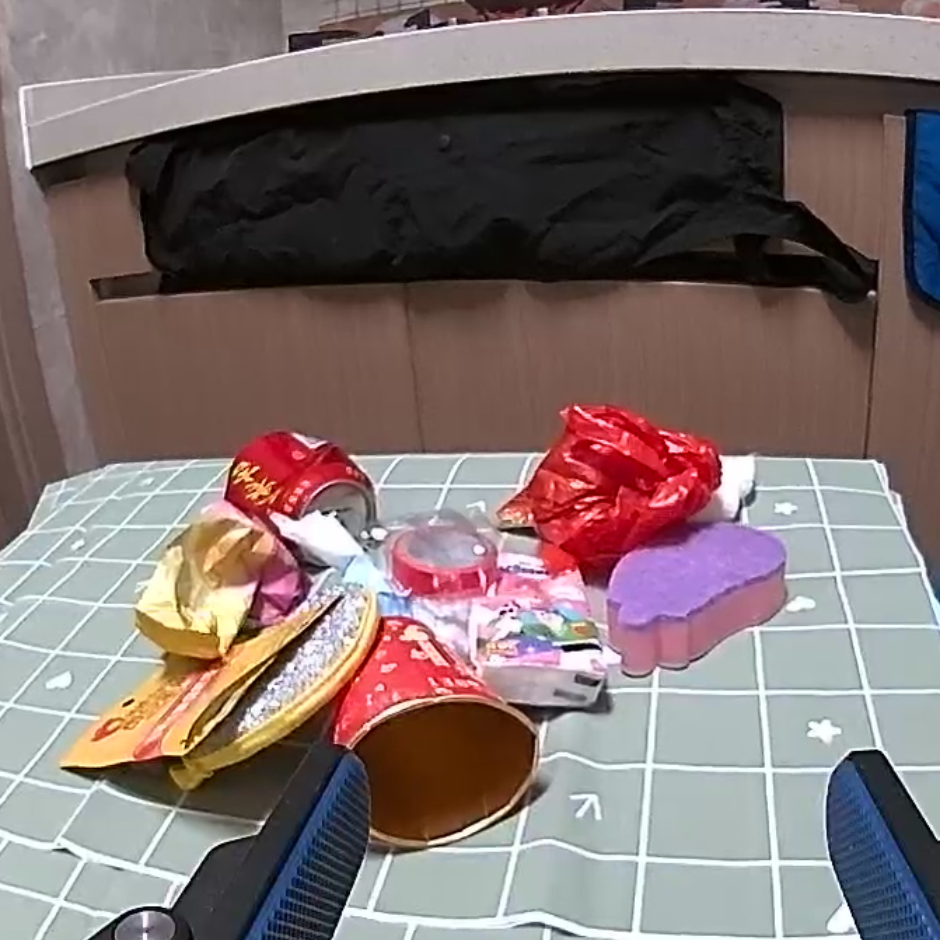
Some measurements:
### Splitting the image down the middle and listing items per half, on which half's list, left or right, does the red can at 283,474 appear?
Left.

### Which side should I shove the red wrapper at 618,479 from, left or right, so it slides out of the frame across the closer side edge?
Left.

### To shift a digital zoom from framing the red can at 283,474 to framing the red wrapper at 618,479, which horizontal direction must the view pan in the image, right or left?
Right.

